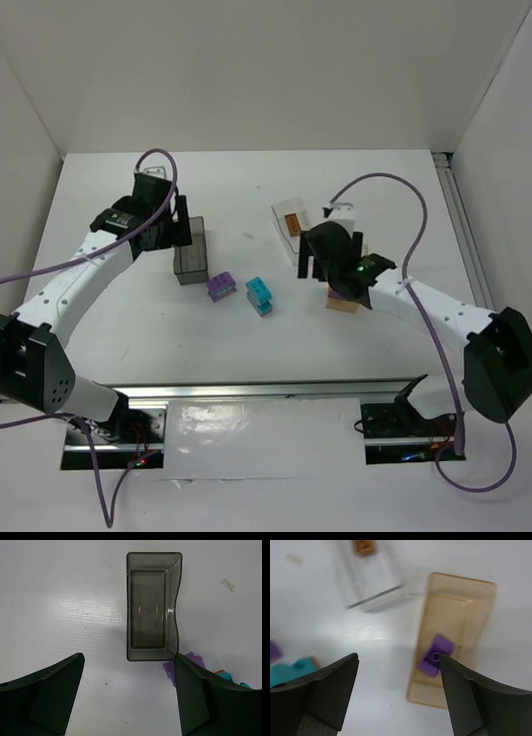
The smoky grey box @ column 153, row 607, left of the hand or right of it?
right
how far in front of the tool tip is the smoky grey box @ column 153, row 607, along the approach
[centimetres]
15.5
